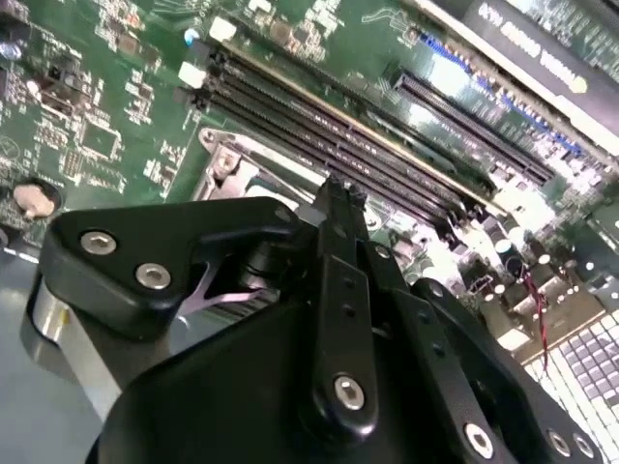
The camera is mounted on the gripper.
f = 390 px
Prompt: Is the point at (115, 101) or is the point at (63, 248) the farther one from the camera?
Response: The point at (115, 101).

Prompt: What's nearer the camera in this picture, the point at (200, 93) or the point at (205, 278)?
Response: The point at (205, 278).

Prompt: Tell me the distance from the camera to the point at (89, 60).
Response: 16.3 centimetres.

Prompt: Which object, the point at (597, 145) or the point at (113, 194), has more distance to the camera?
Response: The point at (113, 194).

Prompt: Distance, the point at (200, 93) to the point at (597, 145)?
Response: 13.8 centimetres.

